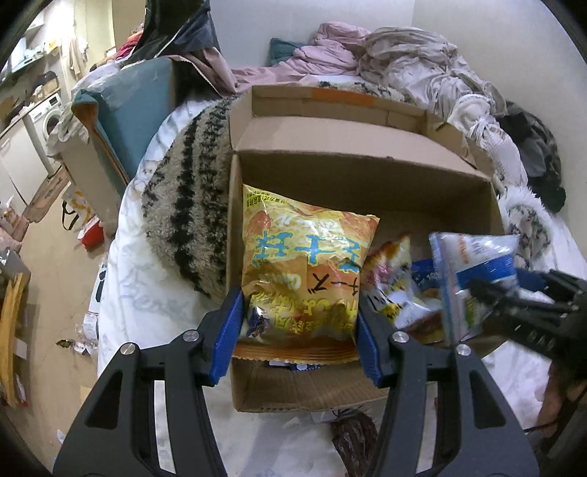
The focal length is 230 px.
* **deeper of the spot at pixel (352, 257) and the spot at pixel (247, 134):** The spot at pixel (247, 134).
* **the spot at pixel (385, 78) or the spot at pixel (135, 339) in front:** The spot at pixel (135, 339).
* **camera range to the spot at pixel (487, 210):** 194mm.
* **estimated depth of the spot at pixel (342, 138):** 197mm.
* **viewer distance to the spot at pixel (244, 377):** 139mm.
